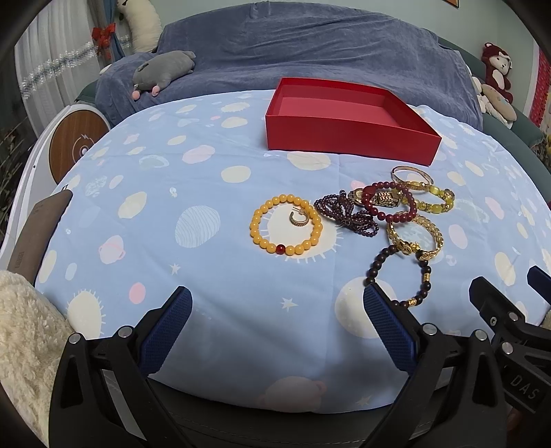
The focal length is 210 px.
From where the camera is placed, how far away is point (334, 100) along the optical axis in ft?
1.30

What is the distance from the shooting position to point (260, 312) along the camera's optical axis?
5.41 inches

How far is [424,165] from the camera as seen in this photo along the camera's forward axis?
246mm

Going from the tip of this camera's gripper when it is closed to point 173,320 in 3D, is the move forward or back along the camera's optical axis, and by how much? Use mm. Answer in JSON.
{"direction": "back", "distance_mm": 42}

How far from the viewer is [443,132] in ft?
1.10

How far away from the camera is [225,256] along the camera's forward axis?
0.17 meters

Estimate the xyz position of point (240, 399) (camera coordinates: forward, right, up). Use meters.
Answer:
(0.098, -0.022, -0.109)

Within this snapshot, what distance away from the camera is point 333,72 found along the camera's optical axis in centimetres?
79.3

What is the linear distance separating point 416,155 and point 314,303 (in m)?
0.24

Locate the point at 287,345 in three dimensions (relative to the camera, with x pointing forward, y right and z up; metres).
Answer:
(0.122, 0.007, -0.078)

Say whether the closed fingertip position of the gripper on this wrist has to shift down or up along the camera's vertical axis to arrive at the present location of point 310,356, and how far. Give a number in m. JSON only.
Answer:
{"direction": "down", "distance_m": 0.050}

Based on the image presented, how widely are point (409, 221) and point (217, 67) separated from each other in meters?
1.40

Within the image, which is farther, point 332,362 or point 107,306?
point 107,306

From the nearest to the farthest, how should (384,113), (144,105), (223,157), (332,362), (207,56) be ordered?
(332,362) → (223,157) → (384,113) → (144,105) → (207,56)

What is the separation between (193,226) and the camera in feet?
0.62

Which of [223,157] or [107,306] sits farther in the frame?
[223,157]

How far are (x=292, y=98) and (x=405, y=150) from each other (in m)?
0.28

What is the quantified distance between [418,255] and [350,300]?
0.259 ft

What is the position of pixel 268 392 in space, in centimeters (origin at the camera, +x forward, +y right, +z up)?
(10.1, -0.5, -10.4)

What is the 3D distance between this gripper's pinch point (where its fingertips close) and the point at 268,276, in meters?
0.03

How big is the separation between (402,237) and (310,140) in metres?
0.16

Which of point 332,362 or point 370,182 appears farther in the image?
point 370,182

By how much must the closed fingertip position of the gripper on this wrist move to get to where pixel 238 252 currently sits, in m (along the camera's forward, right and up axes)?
(0.039, -0.030, 0.012)

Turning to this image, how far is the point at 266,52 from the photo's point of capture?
3.134ft

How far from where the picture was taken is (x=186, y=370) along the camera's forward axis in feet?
0.35

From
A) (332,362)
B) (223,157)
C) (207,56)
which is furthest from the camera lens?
(207,56)

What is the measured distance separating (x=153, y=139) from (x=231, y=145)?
0.585 ft
